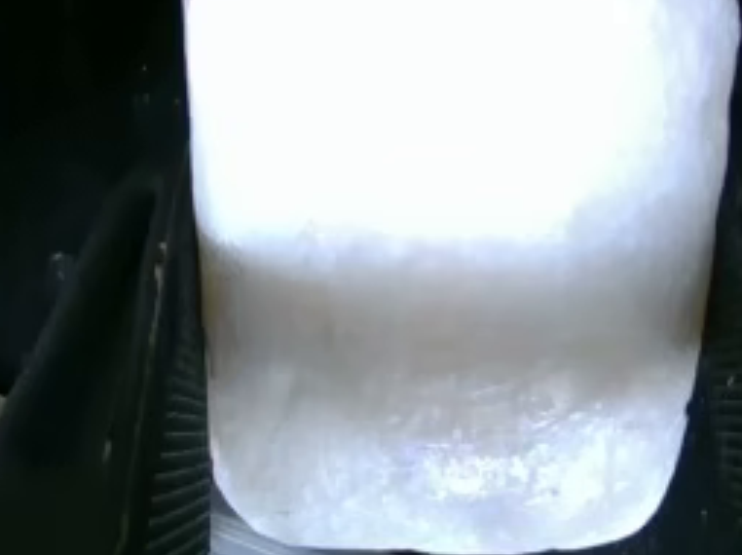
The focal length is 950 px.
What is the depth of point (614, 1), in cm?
9.9
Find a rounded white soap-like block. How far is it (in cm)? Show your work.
Pixel: (463, 18)
Endpoints: (197, 208), (714, 208)
Span in pixels = 714 − 197 = 517 px
True span ≈ 5.9 cm
Distance from the camera = focal length × true span / span in pixels = 950 × 5.9 / 517 = 10.8 cm
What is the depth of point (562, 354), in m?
0.110
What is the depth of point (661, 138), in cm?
10.3
